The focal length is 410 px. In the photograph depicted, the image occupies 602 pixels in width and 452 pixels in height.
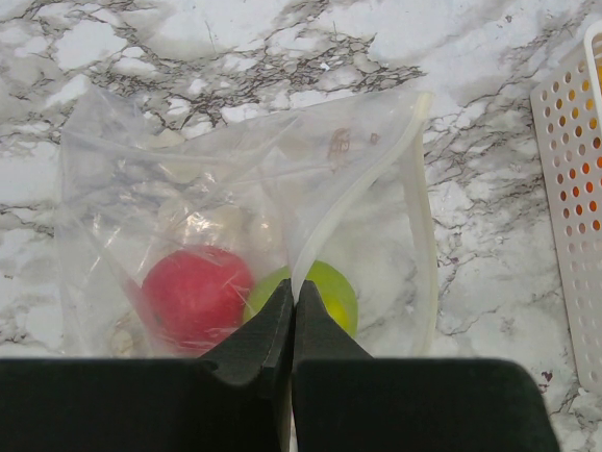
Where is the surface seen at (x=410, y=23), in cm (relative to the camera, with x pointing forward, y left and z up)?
(37.5, -10.1, 18.7)

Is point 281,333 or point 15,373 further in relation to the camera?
point 281,333

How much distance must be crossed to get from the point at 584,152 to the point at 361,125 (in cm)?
17.5

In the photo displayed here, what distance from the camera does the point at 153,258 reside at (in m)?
0.33

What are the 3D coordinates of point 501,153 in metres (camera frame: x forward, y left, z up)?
(0.361, -0.181, 0.065)

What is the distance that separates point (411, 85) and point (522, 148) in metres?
0.12

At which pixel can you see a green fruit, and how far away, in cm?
(333, 286), 24.9 cm

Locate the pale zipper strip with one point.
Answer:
(345, 205)

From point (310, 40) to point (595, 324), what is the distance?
33.5 cm

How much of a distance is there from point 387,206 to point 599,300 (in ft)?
0.58

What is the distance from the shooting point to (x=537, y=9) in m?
0.39

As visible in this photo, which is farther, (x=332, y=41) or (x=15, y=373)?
(x=332, y=41)

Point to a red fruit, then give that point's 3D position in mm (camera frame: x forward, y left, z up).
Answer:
(194, 296), at (249, 65, -43)

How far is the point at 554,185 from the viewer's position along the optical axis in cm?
34.2

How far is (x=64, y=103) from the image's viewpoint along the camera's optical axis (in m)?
0.35

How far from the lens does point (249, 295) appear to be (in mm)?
263

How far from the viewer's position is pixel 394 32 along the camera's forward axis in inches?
14.68

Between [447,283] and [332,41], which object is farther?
[332,41]

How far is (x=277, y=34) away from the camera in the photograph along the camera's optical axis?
0.37 m

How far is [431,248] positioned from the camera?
1.127 feet

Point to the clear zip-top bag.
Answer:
[242, 191]
